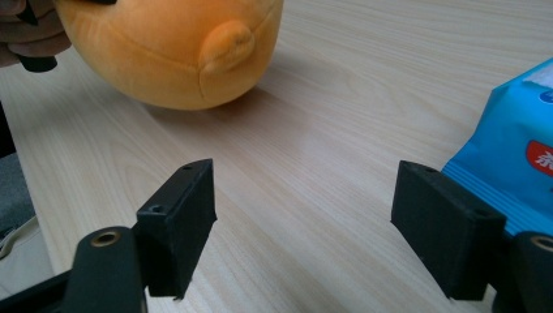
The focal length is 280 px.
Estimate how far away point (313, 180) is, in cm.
17.8
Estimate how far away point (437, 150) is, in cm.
17.6
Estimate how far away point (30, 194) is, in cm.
21.8
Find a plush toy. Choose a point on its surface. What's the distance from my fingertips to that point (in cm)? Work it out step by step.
Where the fingertips would meet: pixel (298, 173), depth ≈ 11.2 cm
Plush toy: pixel (176, 44), depth ≈ 16.1 cm
Forward = object depth - fingertip depth = 16.1 - 11.2 = 4.9 cm
Right of the fingertips ≈ -6.5 cm
Down from the fingertips ≈ -7.0 cm
Distance = √(forward² + right² + down²) = √(4.9² + (-6.5)² + (-7.0)²) = 10.7 cm
